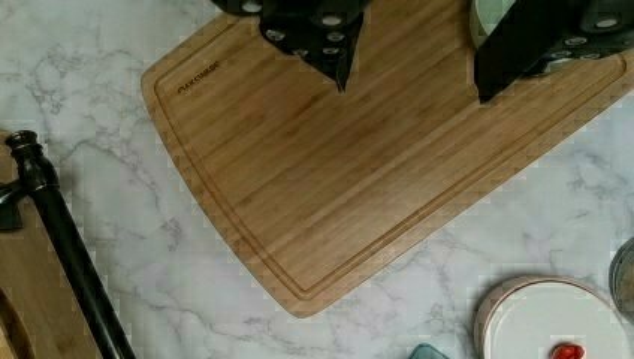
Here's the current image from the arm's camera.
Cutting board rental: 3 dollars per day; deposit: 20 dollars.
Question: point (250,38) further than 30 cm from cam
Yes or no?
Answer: Yes

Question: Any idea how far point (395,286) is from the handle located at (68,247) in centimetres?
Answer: 28.7 cm

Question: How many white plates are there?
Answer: One white plate

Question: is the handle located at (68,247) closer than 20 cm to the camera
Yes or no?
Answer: No

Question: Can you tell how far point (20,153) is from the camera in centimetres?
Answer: 38.9 cm

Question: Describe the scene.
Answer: A wooden cutting board lies at an angle on a marble-patterned surface, with black gripper fingers above it. A black bar is on the left over a wooden surface, and a round white plate with something red on it is at the lower right. Parts of a few other items show at the edges.

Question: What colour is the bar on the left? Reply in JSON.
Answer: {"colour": "black"}

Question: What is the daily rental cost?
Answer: 3 dollars

